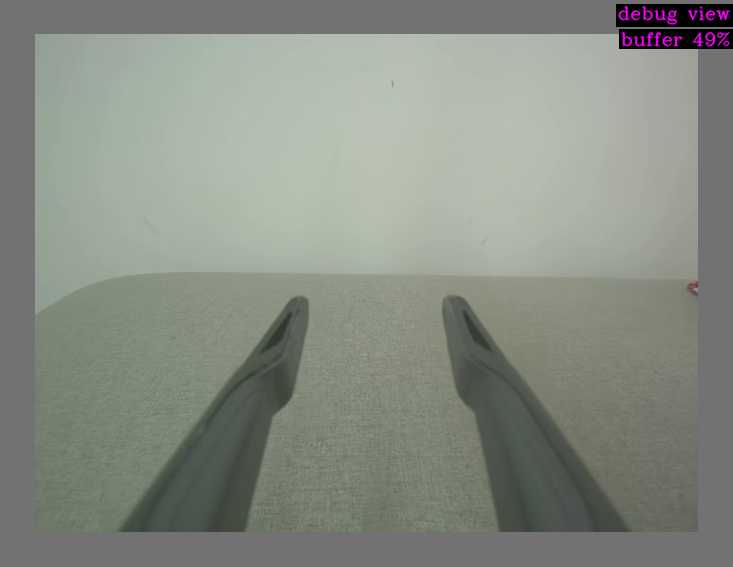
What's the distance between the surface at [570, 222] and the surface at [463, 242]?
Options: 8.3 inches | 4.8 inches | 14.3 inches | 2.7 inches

8.3 inches

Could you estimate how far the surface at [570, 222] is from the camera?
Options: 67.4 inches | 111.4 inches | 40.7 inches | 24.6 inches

24.6 inches

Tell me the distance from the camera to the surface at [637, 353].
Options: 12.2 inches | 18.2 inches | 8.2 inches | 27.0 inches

12.2 inches

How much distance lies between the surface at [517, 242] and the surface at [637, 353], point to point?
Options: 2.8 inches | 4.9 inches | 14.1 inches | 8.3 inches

14.1 inches

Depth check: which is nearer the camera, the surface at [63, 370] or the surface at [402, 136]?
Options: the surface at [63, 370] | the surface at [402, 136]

the surface at [63, 370]

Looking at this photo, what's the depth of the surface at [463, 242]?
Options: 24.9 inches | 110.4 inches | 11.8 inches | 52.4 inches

24.9 inches

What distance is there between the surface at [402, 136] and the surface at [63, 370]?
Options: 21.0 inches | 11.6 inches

21.0 inches

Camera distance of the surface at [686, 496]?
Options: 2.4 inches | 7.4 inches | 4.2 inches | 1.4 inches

7.4 inches

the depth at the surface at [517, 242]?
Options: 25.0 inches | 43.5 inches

25.0 inches

